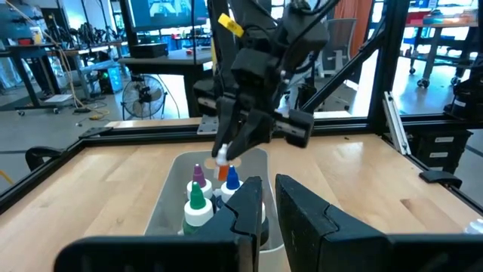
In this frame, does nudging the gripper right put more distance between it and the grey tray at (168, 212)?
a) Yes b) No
a)
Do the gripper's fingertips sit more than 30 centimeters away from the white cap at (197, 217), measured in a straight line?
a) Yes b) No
b)
